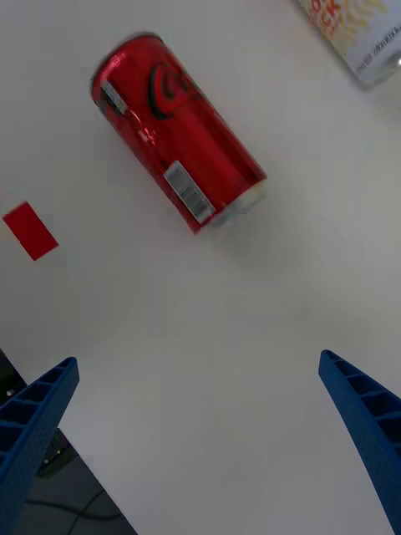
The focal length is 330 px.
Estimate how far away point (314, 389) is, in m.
0.215
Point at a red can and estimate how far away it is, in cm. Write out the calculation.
Pixel: (177, 143)
Edge pixels: (140, 161), (212, 105)
Apparent span = sqrt((212 - 140)^2 + (161 - 105)^2) = 91 px
Physical span: about 4.8 cm
Distance = focal length * physical span / apparent span = 330 * 4.8 / 91 = 17.4 cm
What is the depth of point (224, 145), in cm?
16.6
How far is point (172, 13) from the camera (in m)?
0.221
